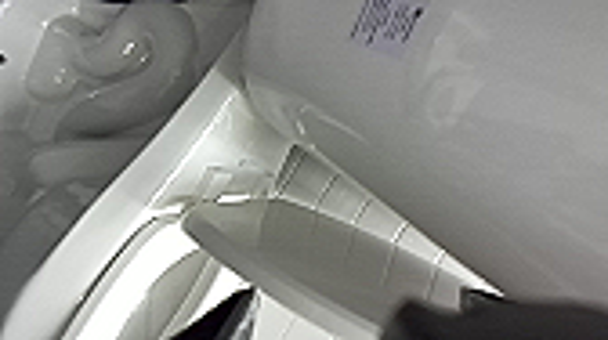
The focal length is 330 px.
- Which lies at a shorter distance from the camera: the point at [197, 128] or the point at [142, 74]?
- The point at [197, 128]
- Which lies at a shorter distance from the camera: the point at [211, 182] or the point at [128, 81]?
- The point at [211, 182]
- Which lies at a shorter distance from the camera: the point at [175, 215] or the point at [114, 66]?
- The point at [175, 215]
- Depth to the point at [175, 45], please. Answer in metres.
- 0.437 m
